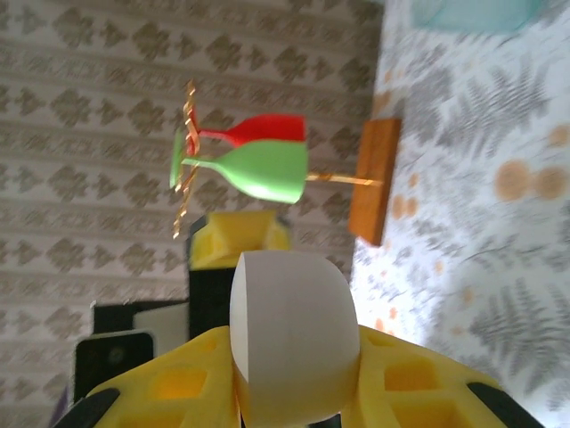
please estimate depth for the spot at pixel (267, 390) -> 6.8 cm
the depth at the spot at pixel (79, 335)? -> 70.4 cm
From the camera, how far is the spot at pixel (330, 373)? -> 7.2 cm
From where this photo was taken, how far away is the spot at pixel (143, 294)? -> 71.6 cm
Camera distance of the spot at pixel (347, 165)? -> 75.7 cm
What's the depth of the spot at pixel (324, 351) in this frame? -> 7.2 cm
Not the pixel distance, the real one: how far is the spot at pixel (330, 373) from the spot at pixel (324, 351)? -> 0.5 cm
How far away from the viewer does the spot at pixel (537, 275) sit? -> 29.7 cm
